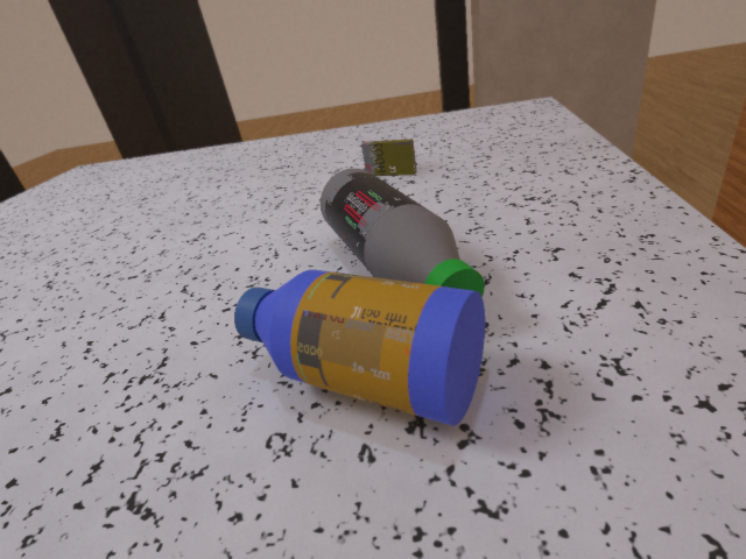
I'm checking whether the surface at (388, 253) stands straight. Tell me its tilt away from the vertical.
29°
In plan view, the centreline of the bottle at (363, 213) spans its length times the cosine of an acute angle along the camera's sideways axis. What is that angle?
68°
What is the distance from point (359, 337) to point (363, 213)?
5 in
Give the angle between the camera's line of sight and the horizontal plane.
31°
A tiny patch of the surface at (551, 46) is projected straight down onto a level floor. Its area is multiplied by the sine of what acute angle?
0°
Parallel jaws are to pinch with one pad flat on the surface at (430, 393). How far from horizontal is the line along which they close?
11°
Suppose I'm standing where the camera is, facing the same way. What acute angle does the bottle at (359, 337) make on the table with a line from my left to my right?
27°
